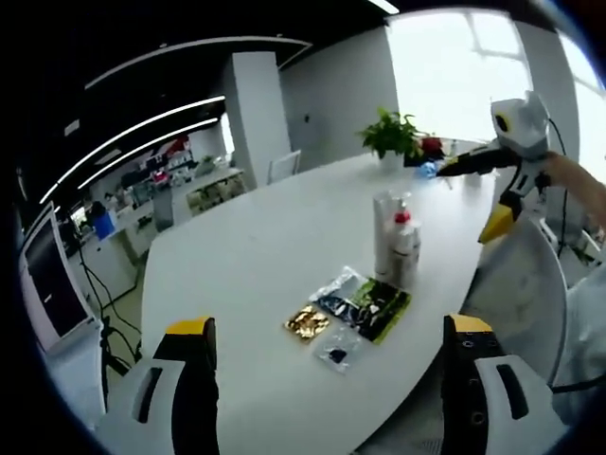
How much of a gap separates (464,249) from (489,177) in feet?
2.808

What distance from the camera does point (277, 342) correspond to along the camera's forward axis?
295 mm

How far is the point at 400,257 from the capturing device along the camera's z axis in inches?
12.63

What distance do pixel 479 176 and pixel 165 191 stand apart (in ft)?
8.508

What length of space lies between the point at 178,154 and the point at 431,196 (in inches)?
229.35

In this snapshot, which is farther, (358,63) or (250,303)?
(358,63)

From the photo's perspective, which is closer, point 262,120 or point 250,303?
point 250,303

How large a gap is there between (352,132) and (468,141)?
155.0 centimetres

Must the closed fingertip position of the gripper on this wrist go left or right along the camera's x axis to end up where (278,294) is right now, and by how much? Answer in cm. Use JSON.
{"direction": "left", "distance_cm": 8.7}

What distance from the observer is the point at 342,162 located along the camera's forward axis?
1.465m

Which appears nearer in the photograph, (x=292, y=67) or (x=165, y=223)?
(x=165, y=223)

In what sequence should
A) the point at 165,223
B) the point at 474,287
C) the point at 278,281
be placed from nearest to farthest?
1. the point at 474,287
2. the point at 278,281
3. the point at 165,223

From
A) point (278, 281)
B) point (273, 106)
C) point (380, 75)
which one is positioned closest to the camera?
point (278, 281)

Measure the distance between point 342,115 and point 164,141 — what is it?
4683 millimetres

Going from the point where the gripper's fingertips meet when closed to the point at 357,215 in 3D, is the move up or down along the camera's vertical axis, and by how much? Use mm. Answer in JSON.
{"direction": "up", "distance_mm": 108}

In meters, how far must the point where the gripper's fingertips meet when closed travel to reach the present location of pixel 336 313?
0.228

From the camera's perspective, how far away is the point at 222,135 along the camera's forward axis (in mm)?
4705

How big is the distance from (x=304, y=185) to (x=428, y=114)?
178.8 cm

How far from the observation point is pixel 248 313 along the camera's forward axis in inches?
14.07

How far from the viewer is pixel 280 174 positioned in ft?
4.566

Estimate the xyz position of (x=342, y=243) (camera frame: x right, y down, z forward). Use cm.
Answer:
(5.2, 2.5, 52.3)

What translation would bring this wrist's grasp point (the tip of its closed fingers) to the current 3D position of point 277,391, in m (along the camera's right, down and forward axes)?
(-0.061, 0.175, 0.093)

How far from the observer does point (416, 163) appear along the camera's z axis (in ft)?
3.566

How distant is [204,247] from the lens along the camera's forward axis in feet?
2.046

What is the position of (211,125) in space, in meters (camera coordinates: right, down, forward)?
(-3.102, -3.015, 4.402)

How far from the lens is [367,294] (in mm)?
354

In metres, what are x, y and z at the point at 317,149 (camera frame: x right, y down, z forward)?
(-0.075, -1.363, 3.064)
